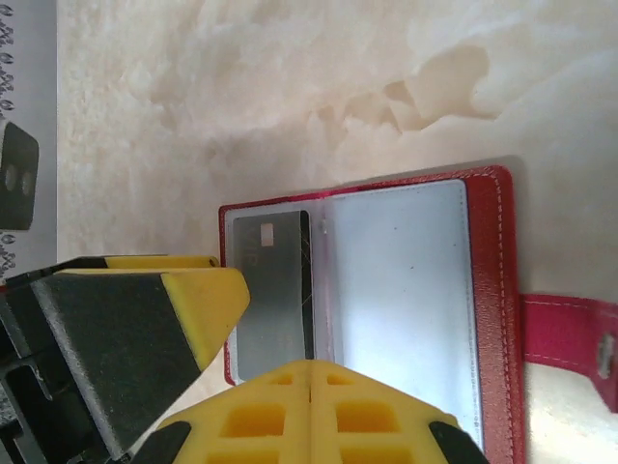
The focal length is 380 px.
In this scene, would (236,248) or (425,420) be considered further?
(236,248)

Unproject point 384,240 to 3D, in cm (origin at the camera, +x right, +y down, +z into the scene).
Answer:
(3.1, 0.2, 15.4)

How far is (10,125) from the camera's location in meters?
0.140

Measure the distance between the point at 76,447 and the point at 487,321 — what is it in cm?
14.0

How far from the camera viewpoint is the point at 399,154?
14.9 centimetres

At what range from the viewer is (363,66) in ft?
0.520

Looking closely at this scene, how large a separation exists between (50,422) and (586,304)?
16.5 cm

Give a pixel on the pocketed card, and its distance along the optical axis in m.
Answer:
(275,290), 0.198 m

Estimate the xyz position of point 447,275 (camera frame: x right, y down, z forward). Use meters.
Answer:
(0.050, 0.014, 0.136)

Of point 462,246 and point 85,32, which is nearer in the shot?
point 462,246

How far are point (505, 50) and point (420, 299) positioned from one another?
89mm

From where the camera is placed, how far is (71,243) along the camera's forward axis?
0.452 meters

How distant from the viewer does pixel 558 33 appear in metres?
0.111

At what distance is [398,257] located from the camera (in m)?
0.150

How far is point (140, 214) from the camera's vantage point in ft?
1.032

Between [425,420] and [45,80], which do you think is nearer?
[425,420]

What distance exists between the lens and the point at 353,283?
16.5 centimetres

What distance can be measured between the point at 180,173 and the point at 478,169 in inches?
8.04
